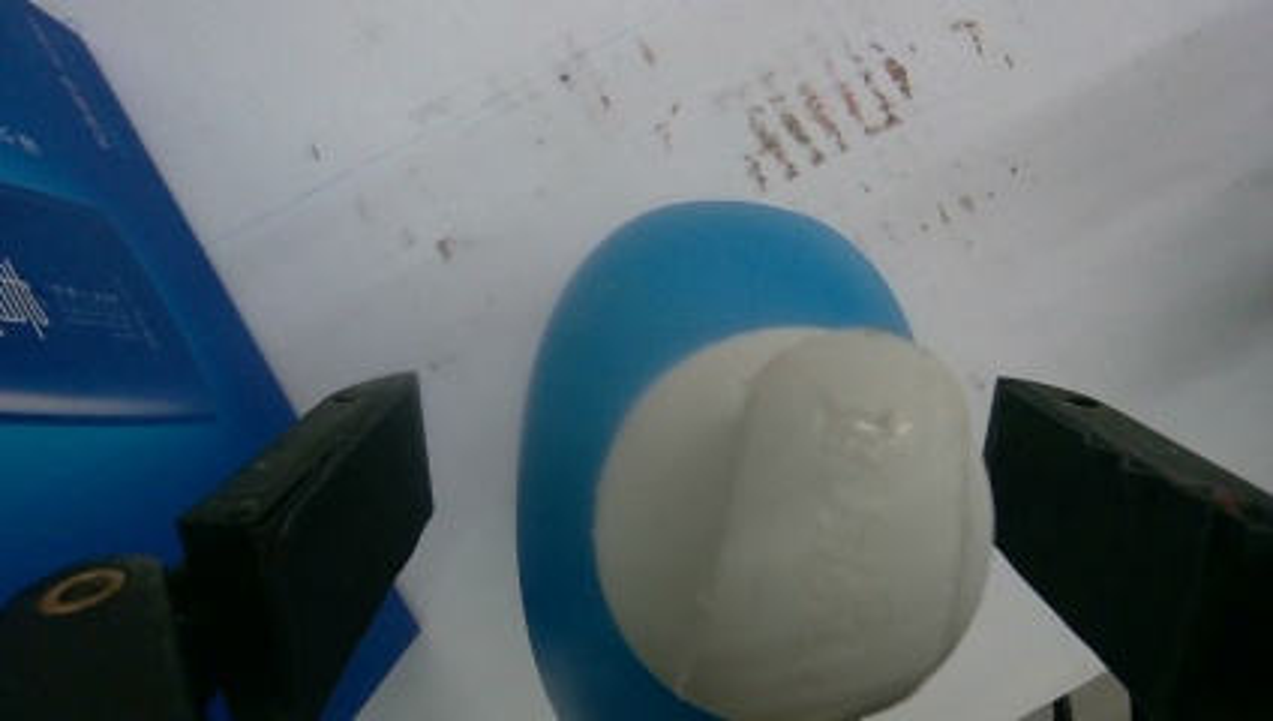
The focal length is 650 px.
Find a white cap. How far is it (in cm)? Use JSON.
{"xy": [797, 527], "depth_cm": 4.5}
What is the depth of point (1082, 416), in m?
0.079
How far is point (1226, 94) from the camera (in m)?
0.251
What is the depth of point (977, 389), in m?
0.247
